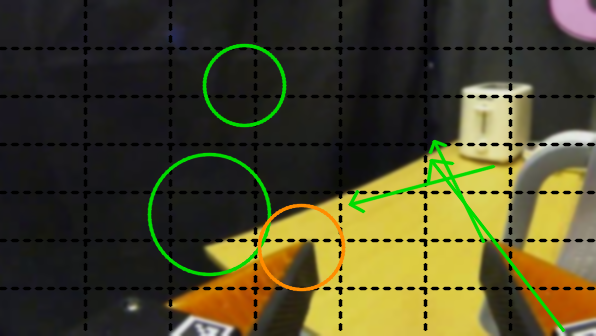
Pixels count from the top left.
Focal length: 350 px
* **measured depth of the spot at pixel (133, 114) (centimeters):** 44.3
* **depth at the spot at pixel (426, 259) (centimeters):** 32.4
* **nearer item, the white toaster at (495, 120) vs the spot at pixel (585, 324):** spot at pixel (585, 324)
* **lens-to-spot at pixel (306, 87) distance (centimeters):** 59.4
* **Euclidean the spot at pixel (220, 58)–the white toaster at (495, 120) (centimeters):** 48.7
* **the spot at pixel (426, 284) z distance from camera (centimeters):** 28.5
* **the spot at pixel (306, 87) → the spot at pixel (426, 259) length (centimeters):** 39.4
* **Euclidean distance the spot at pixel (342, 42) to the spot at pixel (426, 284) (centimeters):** 50.6
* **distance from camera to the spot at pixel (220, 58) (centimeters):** 49.1
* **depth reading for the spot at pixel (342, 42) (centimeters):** 60.9
